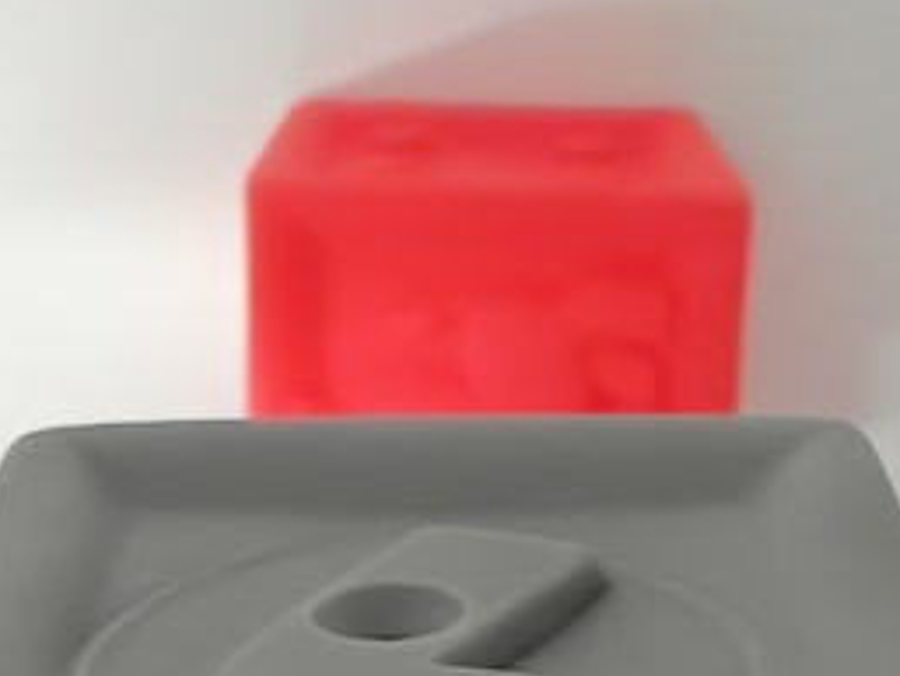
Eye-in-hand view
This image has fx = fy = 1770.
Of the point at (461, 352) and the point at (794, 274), the point at (461, 352) is higher.
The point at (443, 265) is 5.1 centimetres above the table.
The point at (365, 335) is 5.1 centimetres above the table.
